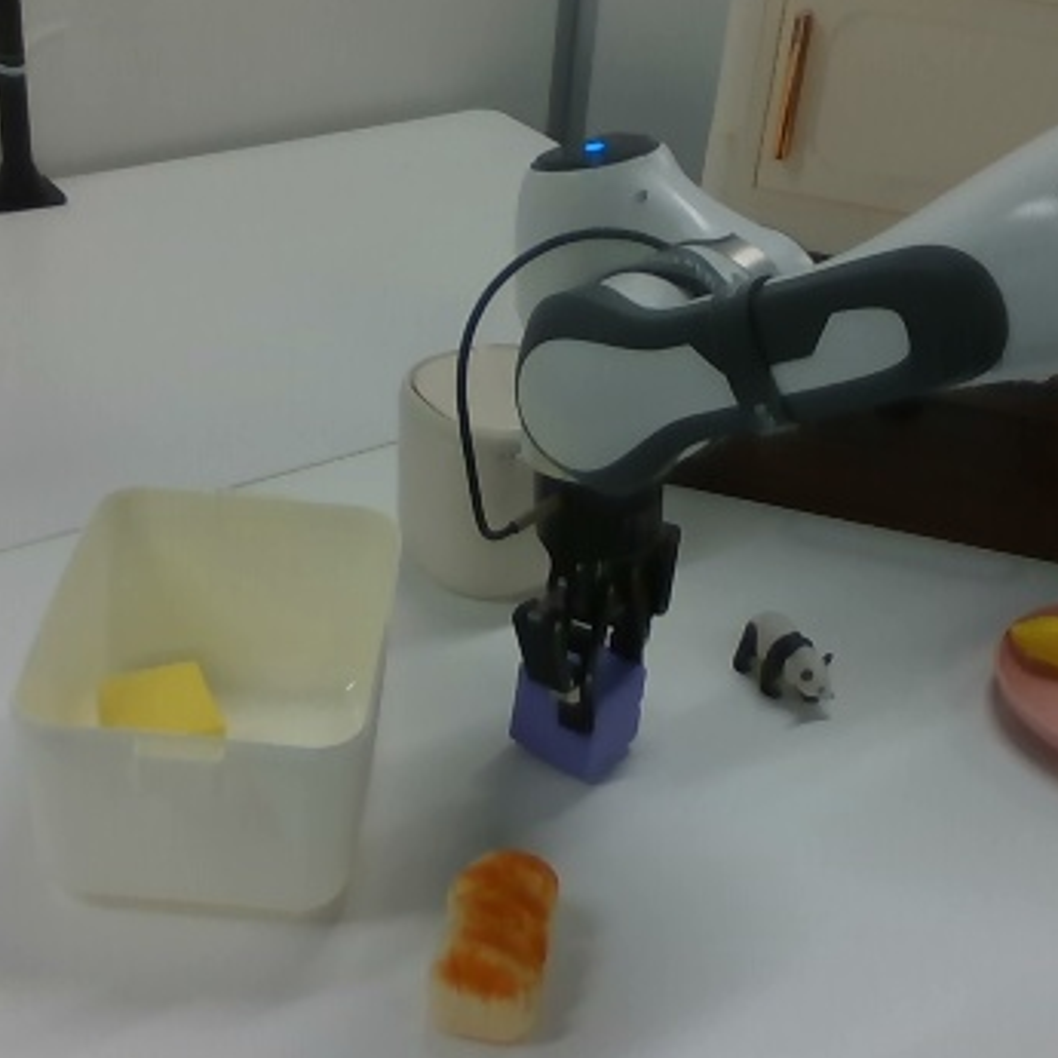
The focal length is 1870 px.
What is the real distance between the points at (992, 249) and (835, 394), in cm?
9.0
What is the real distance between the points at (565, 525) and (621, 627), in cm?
12.4
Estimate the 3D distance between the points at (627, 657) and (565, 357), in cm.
33.8
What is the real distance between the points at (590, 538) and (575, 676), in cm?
9.7
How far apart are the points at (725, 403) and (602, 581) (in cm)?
27.4
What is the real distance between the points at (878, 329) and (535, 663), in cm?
38.3
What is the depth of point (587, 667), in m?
1.10
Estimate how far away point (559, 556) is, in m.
1.06
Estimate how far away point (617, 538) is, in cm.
104.9
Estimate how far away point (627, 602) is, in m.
1.12
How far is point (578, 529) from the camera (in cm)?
104.7
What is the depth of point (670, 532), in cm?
113.4
